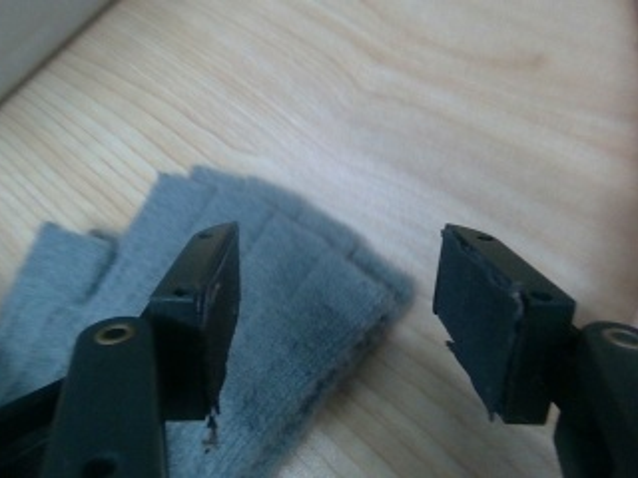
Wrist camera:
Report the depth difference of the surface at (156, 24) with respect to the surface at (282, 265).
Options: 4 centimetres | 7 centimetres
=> 7 centimetres
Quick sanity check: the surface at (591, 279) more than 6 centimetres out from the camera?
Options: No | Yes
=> Yes
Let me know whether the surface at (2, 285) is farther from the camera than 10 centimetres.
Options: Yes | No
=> Yes
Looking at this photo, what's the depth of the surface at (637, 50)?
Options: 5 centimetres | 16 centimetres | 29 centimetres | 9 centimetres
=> 16 centimetres
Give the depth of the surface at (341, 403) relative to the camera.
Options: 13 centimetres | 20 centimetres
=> 13 centimetres
